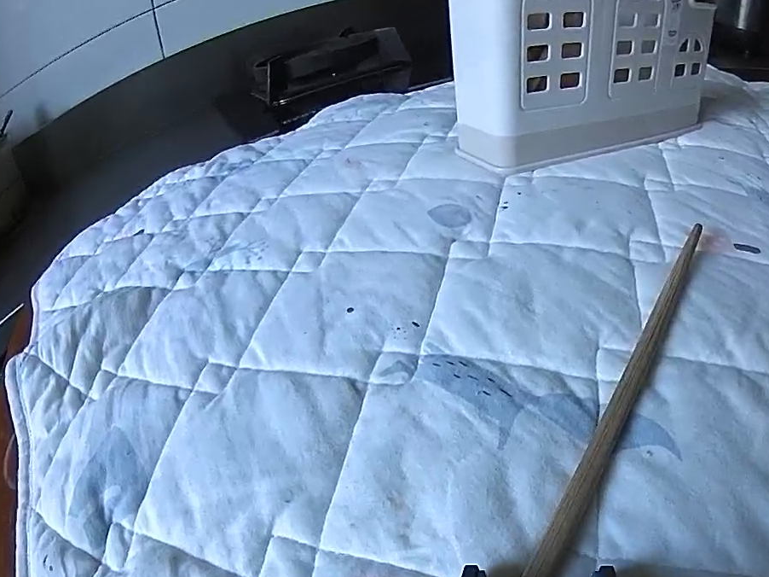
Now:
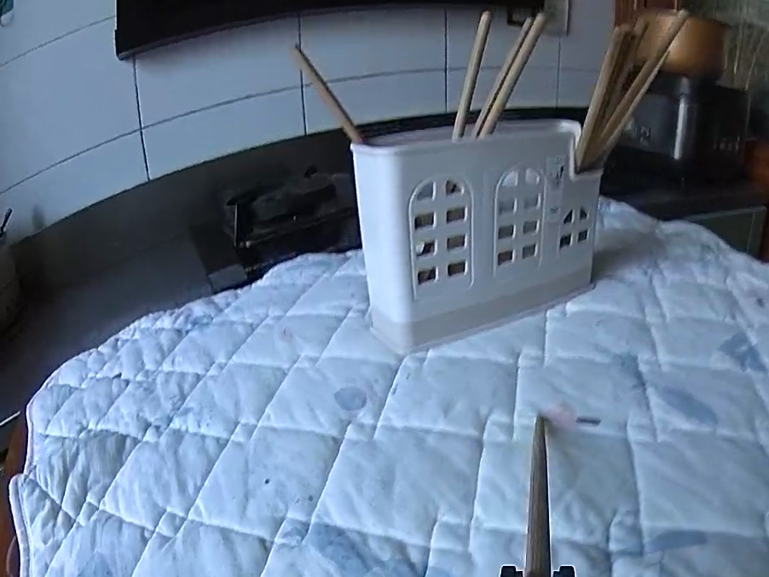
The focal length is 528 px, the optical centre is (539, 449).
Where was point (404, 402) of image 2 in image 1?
[520, 218]
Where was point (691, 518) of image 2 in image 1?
out of view
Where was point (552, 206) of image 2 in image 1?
[671, 29]
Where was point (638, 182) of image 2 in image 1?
hidden
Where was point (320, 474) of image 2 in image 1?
[424, 295]
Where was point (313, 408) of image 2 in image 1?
[401, 227]
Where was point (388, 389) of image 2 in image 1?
[495, 206]
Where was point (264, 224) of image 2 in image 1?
[300, 80]
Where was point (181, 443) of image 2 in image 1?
[224, 282]
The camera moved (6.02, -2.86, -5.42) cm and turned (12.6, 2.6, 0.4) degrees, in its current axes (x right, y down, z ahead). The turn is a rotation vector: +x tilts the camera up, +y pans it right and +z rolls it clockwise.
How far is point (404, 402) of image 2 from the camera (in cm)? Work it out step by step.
Match in image 1: (520, 218)
Lens distortion: too large to triangulate
Depth by eye ~ 30.9 cm
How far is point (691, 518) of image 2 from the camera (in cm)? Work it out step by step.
Match in image 1: out of view, so can't triangulate
Depth by eye ~ 24.5 cm
